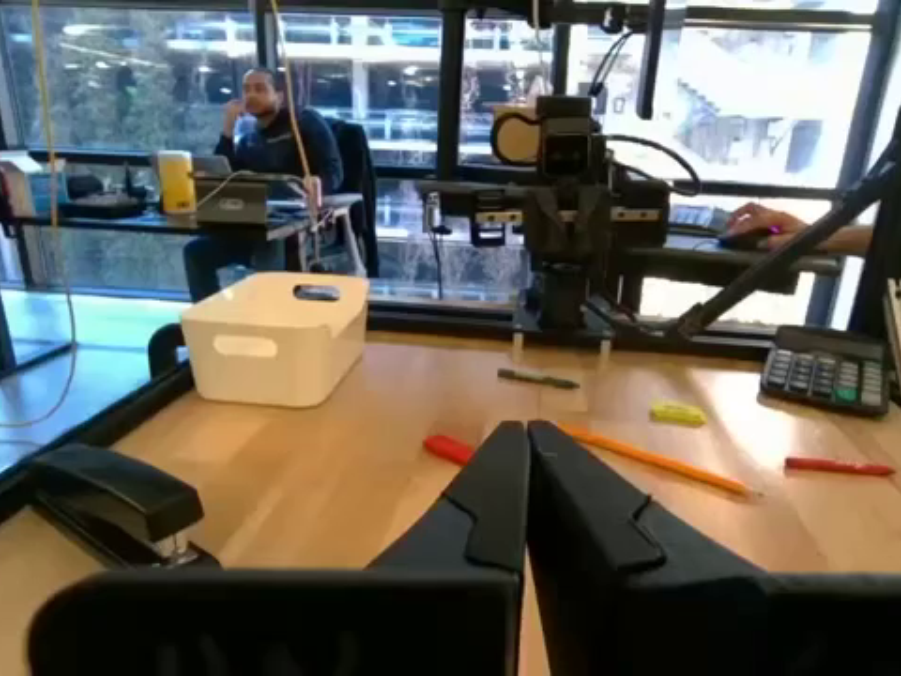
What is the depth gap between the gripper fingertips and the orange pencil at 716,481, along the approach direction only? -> 30.4 centimetres.
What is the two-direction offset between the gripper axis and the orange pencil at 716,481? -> 17.5 centimetres right; 20.1 centimetres down.
